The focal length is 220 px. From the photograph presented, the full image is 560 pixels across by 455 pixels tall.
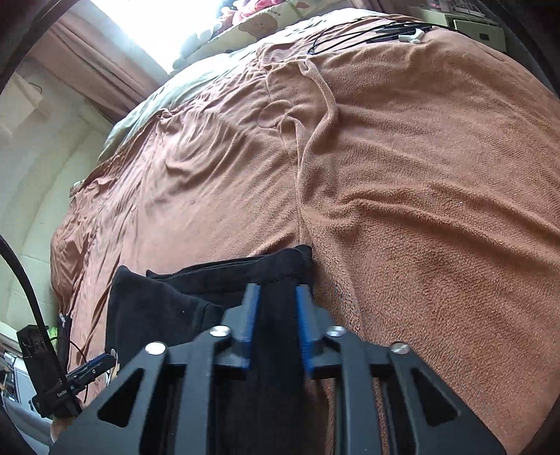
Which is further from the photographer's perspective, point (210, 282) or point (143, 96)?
point (143, 96)

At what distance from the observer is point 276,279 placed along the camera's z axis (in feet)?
0.46

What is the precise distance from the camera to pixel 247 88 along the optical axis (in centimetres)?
30.8

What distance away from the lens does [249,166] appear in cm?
24.0

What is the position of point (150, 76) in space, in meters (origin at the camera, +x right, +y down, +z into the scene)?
(-0.848, -1.056, 0.997)

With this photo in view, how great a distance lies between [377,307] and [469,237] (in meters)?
0.07

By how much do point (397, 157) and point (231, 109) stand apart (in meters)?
0.27

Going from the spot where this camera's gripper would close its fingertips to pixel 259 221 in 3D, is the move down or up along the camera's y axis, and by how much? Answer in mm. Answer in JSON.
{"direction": "up", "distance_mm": 49}

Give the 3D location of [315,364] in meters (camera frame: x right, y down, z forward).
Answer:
(0.013, 0.045, 0.067)

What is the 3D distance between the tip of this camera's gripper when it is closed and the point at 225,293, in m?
0.05

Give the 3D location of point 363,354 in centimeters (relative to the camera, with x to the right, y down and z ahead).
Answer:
(3.0, 4.2, 6.6)

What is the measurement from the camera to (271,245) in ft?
0.57

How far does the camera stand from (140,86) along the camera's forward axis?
102.1 cm

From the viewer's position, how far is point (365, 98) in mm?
191

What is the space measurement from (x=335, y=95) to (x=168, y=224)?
0.28 metres

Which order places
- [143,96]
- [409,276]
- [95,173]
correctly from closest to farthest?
[409,276], [95,173], [143,96]

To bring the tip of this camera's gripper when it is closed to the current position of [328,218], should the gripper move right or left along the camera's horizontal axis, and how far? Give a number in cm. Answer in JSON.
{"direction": "right", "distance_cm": 3.4}

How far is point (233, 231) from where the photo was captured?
0.21m

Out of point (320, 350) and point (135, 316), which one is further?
point (135, 316)

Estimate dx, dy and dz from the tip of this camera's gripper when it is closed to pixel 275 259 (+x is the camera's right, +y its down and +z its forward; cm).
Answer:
(-0.3, -2.1, 1.6)

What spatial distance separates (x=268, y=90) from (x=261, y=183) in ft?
0.57

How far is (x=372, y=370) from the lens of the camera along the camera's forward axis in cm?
6.4

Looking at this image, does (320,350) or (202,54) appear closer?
(320,350)

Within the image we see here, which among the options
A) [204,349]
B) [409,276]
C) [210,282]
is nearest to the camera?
[204,349]

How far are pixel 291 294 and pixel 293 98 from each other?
242 millimetres

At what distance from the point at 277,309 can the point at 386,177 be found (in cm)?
12.1

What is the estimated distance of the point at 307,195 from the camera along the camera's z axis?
17.0 centimetres
